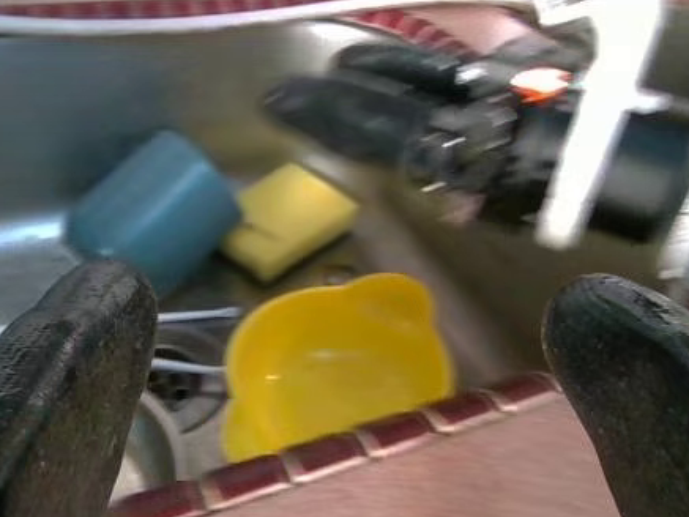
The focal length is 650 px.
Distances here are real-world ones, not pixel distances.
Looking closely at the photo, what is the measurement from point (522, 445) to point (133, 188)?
11.07 inches

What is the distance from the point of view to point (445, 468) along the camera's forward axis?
5.91 inches

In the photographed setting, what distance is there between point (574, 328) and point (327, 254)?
367mm

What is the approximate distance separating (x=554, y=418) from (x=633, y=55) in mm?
98

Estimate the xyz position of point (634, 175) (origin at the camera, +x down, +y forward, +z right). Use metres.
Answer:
(-0.024, 0.189, 0.084)

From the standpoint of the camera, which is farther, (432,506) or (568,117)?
(568,117)

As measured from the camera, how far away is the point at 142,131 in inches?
16.51

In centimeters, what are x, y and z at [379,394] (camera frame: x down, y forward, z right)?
(7.0, 32.9, 1.7)

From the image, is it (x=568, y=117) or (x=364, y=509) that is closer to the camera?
(x=364, y=509)

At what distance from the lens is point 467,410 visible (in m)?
0.165

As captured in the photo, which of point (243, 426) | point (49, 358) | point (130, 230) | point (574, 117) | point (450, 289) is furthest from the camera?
point (450, 289)

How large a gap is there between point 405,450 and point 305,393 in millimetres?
183

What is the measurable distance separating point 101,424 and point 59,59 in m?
0.350

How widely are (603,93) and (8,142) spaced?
347mm

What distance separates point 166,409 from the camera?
13.64 inches

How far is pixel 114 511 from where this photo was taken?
0.132m

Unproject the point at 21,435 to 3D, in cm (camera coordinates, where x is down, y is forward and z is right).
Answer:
(1.7, 6.0, -3.1)

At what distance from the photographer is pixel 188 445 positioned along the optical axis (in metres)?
0.329

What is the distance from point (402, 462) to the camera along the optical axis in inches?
5.89

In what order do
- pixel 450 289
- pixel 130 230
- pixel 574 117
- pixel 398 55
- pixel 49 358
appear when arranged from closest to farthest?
pixel 49 358, pixel 574 117, pixel 398 55, pixel 130 230, pixel 450 289

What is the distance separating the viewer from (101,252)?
363 mm

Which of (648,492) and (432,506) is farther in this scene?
(432,506)

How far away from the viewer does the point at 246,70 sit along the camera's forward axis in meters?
0.425
